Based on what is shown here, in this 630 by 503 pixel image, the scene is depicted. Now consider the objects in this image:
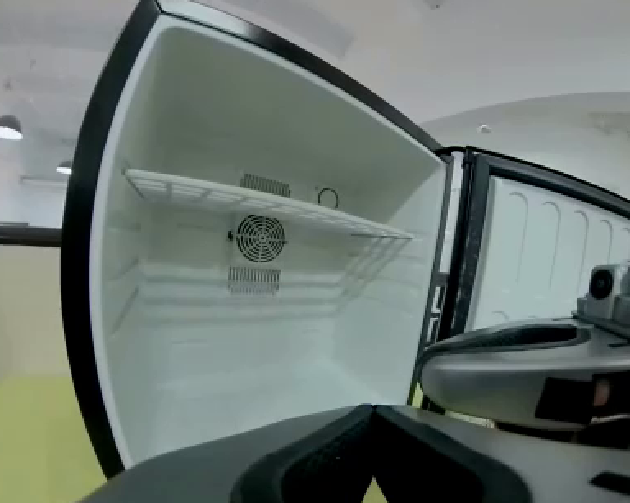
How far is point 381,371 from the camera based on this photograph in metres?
0.37

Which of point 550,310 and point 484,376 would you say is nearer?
point 484,376

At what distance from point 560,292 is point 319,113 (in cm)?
41.0

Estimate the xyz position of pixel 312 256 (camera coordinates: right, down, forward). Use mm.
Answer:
(-5, 9, 454)

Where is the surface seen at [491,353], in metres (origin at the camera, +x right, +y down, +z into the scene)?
(0.071, 0.041, 0.079)

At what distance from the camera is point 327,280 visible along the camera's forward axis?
475 mm

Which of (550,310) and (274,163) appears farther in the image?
(274,163)

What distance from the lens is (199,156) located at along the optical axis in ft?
1.14

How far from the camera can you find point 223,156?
367 mm

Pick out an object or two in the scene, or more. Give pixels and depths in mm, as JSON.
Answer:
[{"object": "round fan grille", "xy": [256, 238], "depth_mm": 396}]

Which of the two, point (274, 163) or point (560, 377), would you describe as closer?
point (560, 377)

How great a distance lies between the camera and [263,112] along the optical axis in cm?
27.6

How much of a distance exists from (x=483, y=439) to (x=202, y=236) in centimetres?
38.3

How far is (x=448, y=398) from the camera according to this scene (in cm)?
8.0

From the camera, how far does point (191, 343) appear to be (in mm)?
355

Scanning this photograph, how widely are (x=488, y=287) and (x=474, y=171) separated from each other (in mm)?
162

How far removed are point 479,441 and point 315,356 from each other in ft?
1.47

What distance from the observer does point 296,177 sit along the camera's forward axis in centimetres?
42.9
